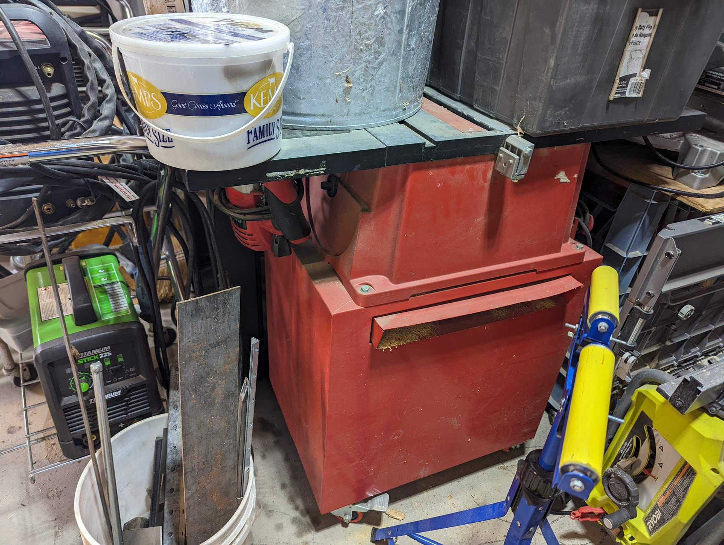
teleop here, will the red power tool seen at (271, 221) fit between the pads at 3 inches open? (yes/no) No
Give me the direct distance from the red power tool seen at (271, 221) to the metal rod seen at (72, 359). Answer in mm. 384 millimetres
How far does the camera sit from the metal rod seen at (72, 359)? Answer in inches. That's 34.2 inches.
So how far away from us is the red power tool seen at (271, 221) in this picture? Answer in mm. Its depth is about 943 millimetres.
